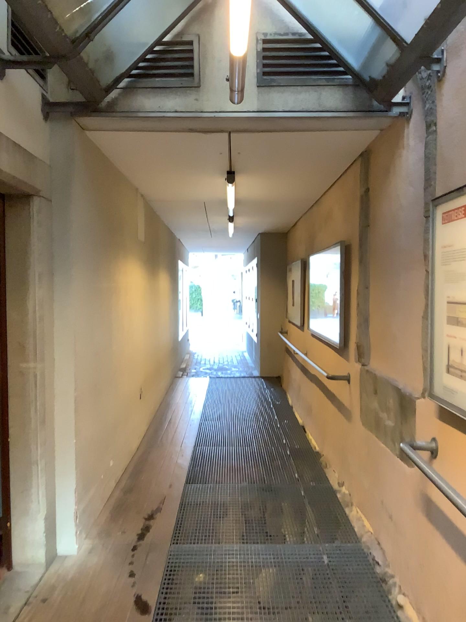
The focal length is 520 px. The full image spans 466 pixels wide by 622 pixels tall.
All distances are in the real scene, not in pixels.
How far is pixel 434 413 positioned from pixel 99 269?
2381mm

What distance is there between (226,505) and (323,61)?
3.04m

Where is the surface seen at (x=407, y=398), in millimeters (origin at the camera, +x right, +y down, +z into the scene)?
(957, 491, 2861)

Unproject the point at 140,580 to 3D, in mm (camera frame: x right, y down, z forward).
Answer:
(-508, 1479, 2832)

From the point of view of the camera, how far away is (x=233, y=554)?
3.12 metres

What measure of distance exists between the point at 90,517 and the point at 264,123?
271cm

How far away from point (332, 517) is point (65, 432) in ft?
6.29

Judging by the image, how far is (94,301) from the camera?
357cm

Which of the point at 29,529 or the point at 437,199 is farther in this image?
the point at 29,529

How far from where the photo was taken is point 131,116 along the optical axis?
3.02m

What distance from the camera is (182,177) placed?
4.54m

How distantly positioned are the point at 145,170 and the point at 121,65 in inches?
56.8

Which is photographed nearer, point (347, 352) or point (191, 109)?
point (191, 109)

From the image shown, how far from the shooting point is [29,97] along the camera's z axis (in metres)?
2.64

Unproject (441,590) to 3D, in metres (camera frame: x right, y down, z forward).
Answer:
(0.86, 1.17, 2.16)

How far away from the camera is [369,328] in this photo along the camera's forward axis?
12.4 feet

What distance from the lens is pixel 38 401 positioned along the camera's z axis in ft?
9.64

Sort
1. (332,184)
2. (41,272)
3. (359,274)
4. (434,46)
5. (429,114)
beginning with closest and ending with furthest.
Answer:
1. (434,46)
2. (429,114)
3. (41,272)
4. (359,274)
5. (332,184)

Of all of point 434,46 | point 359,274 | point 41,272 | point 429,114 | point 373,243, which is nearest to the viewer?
point 434,46

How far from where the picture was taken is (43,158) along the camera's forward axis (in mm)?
2857

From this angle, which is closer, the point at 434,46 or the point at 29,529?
the point at 434,46

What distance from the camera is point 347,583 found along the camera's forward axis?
9.23 feet

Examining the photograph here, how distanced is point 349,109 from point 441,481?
2070 mm
